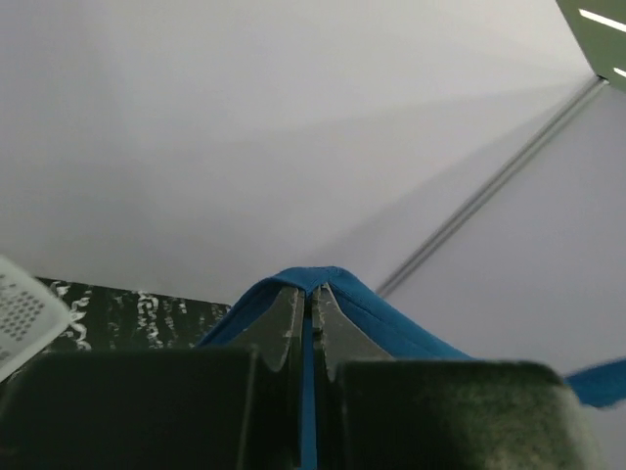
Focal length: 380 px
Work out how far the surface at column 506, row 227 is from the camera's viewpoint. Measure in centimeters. About 96.9 centimeters.
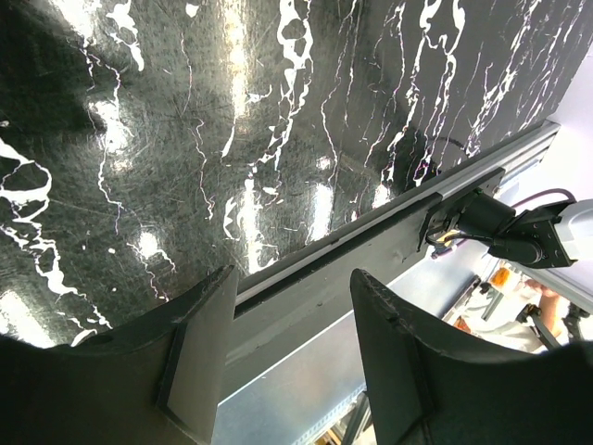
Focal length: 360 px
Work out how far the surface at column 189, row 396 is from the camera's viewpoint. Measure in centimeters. About 8.7 centimeters.
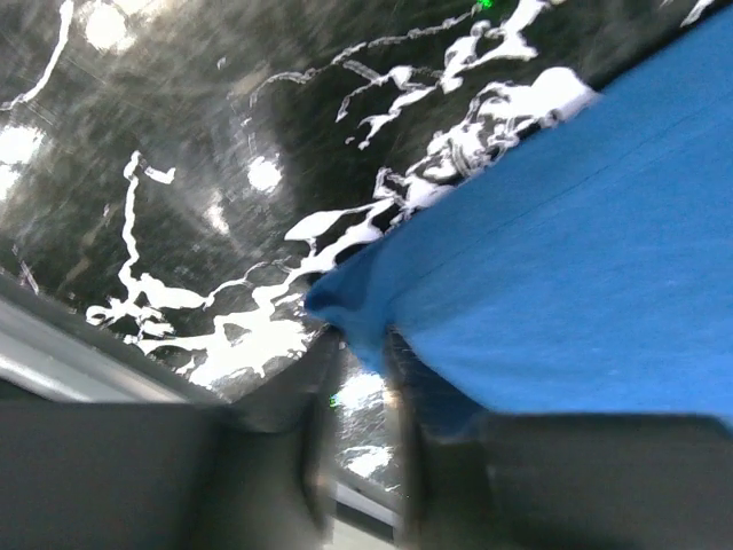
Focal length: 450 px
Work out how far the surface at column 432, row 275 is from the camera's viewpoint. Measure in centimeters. About 13.2 centimeters.
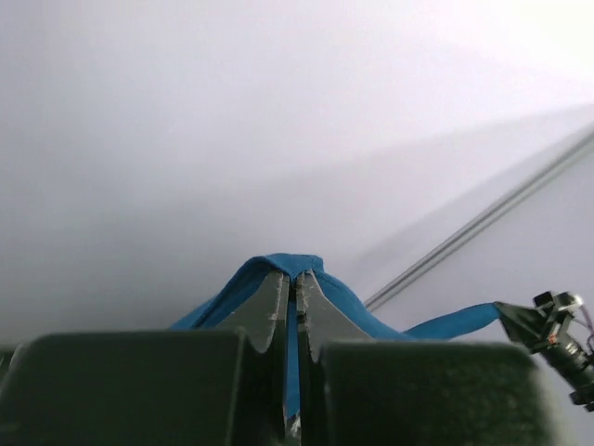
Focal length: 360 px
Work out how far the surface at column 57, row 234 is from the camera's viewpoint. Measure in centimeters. About 38.5 centimeters.
